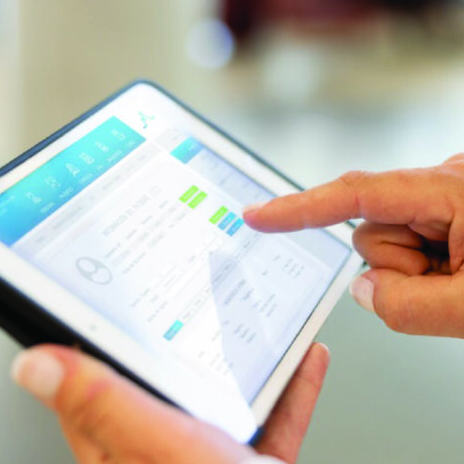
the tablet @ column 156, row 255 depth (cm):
59.5
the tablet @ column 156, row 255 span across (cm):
13.2
